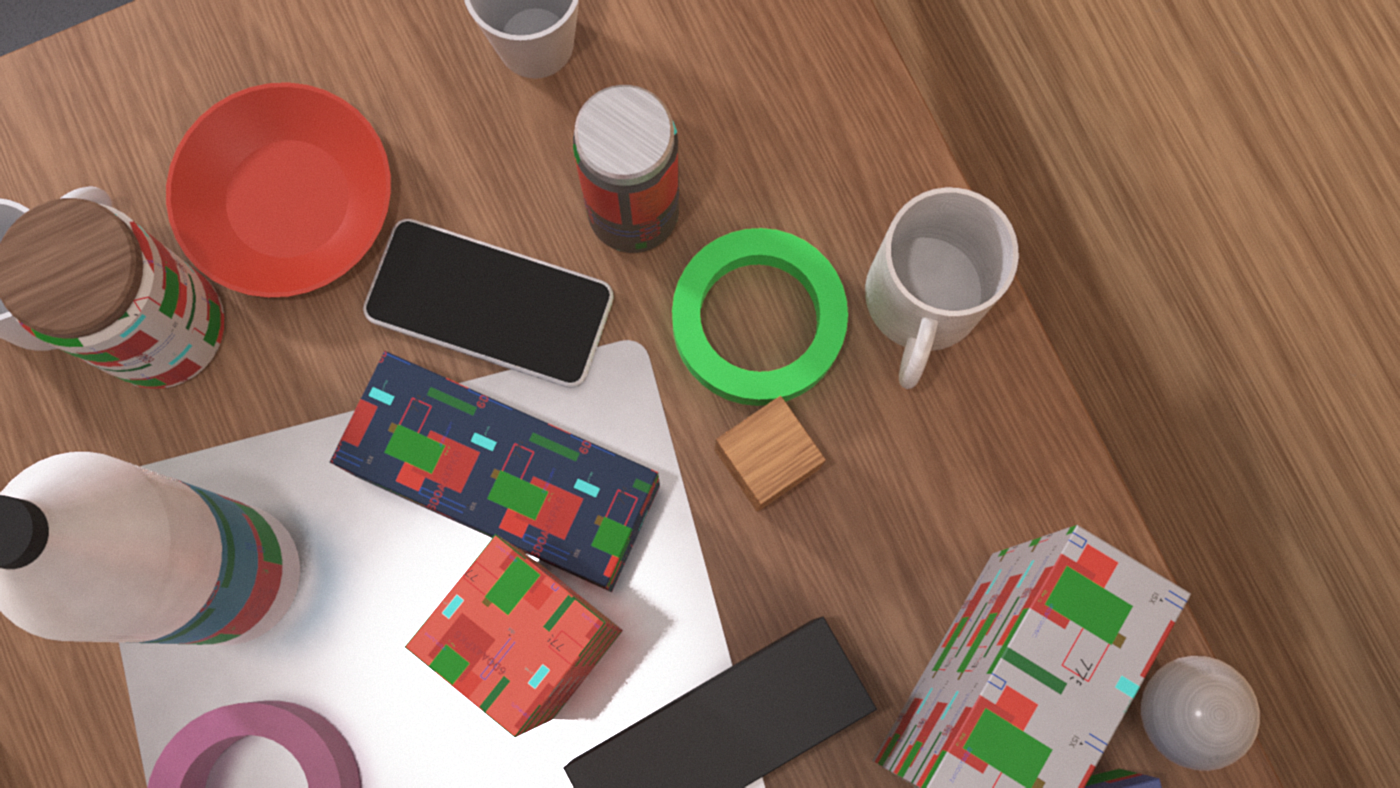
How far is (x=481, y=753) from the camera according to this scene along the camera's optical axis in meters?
0.885

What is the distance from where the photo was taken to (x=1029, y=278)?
1163 mm

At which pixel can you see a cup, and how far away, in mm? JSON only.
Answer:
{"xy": [528, 20], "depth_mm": 968}

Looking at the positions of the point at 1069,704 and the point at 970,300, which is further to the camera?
the point at 970,300

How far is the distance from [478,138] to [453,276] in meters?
0.098

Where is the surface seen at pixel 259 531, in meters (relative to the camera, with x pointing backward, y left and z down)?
(-0.833, 0.254, 0.079)

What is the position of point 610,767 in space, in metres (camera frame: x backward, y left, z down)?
(-0.812, 0.050, 0.210)

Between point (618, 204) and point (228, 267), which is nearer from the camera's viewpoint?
point (618, 204)

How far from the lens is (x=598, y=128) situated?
803 mm

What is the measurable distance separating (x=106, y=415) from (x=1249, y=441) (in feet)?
2.372

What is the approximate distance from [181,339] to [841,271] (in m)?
0.412

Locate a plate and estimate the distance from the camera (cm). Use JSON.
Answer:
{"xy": [278, 189], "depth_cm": 94.5}

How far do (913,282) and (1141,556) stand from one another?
0.225 metres

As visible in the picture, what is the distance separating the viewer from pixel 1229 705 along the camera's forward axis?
2.726 ft

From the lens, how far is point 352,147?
3.089 ft

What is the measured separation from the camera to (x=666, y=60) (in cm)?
96.8

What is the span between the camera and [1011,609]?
747 mm

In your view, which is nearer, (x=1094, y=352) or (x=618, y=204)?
(x=618, y=204)

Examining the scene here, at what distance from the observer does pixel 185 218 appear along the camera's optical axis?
3.032 ft
